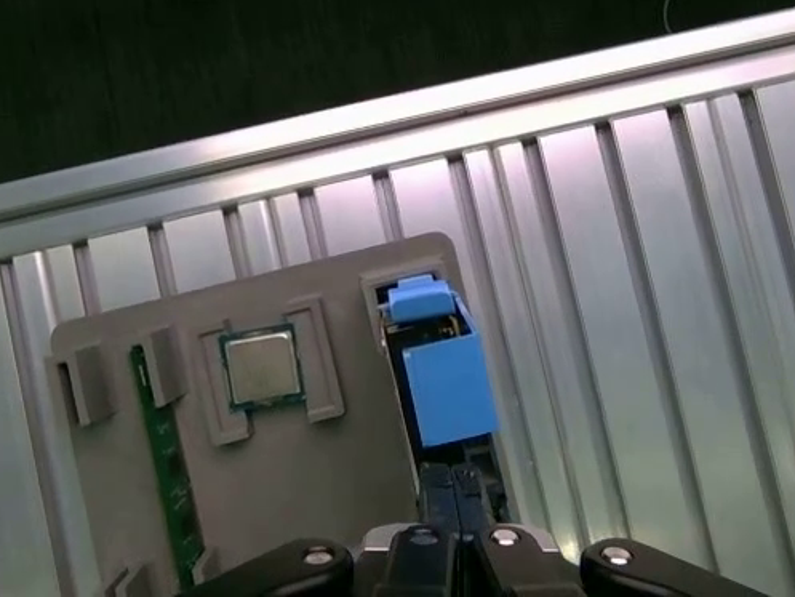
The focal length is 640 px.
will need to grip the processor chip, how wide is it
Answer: About 0.035 m.
